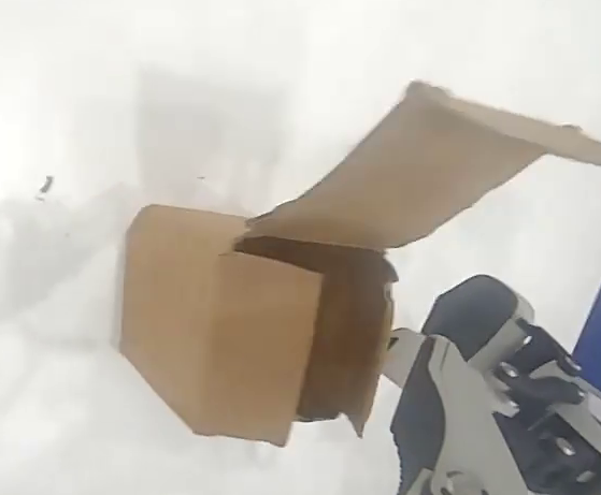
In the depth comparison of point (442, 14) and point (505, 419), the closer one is point (505, 419).
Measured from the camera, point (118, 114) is 22.9 centimeters away.
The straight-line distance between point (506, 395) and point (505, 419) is 1.0 centimeters.
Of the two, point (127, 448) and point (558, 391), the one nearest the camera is point (558, 391).
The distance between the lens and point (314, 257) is 20.9 centimeters.
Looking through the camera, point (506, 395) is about 22.9 centimeters away.
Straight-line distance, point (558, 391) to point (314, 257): 11.4 centimeters.
